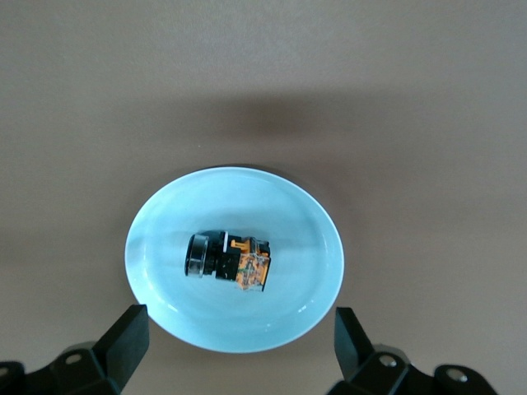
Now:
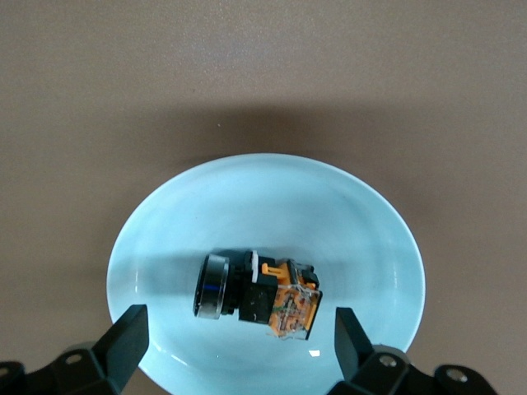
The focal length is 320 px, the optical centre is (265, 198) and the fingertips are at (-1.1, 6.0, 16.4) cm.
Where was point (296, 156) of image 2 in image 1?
[258, 170]
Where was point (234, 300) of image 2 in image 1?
[212, 264]
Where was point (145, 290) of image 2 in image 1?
[150, 258]
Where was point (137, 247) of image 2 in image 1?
[145, 230]
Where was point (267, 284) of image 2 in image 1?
[233, 253]
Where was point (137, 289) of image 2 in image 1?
[145, 257]
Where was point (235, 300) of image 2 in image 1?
[213, 264]
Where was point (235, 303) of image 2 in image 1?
[212, 266]
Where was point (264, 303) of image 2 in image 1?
[232, 266]
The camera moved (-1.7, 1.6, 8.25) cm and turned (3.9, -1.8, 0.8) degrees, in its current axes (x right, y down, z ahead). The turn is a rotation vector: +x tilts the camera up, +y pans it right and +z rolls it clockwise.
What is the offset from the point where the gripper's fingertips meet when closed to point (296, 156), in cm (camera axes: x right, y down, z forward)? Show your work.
Same point in image 1: (258, 170)
Lens distortion: small
Without the rotation = (258, 170) rotated by (-3.9, 1.8, -0.8) degrees = (268, 192)
Disparity in y = 192 - 156 = 36 px
Pixels from centre = 192 - 198 = -6 px
Depth = (focal length * move down - pixels from centre * move ahead) / disparity = (320 * 1.6 - (-6) * 8.25) / 36 = (512 - (-49.5)) / 36 = 561.5 / 36 = 15.6 cm
Right of the camera = (x - centre x) * depth / focal length = (296 - 265) * 15.6 / 320 = 1.5 cm
Down from the camera = (y - centre y) * depth / focal length = (156 - 198) * 15.6 / 320 = -2.0 cm
From the fingertips = (right, down, depth) - fingertips = (1.5, -2.0, 15.6) - (-1.1, 6.0, 16.4) = (2.6, -8.0, -0.8) cm
Is that point where the fingertips would close? no
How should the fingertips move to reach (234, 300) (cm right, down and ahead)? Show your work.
Same point in image 1: (212, 264)
Lens distortion: small
Without the rotation = (212, 264) rotated by (-3.9, 1.8, -0.8) degrees = (223, 287)
Disparity in y = 287 - 300 = -13 px
Pixels from centre = 287 - 198 = 89 px
Depth = (focal length * move down - pixels from centre * move ahead) / disparity = (320 * 1.6 - 89 * 8.25) / (-13) = (512 - 734.25) / (-13) = -222.25 / (-13) = 17.1 cm
Right of the camera = (x - centre x) * depth / focal length = (234 - 265) * 17.1 / 320 = -1.7 cm
Down from the camera = (y - centre y) * depth / focal length = (300 - 198) * 17.1 / 320 = 5.5 cm
From the fingertips = (right, down, depth) - fingertips = (-1.7, 5.5, 17.1) - (-1.1, 6.0, 16.4) = (-0.6, -0.5, 0.7) cm
Is that point where the fingertips would close? maybe
